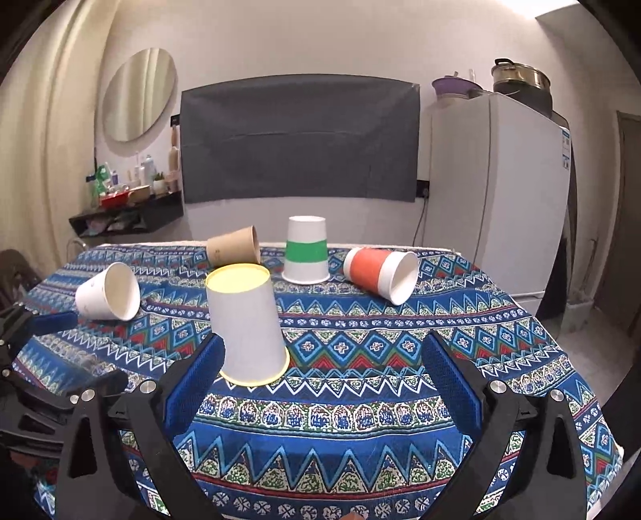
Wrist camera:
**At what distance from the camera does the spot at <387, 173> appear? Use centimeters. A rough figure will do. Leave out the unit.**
107

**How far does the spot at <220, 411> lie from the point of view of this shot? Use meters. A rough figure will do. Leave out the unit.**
0.17

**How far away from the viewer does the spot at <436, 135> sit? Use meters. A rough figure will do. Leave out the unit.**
0.95

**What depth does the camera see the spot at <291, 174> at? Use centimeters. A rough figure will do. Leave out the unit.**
107

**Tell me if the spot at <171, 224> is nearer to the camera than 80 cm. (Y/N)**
N

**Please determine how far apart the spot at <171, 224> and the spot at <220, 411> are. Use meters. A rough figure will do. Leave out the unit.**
1.28

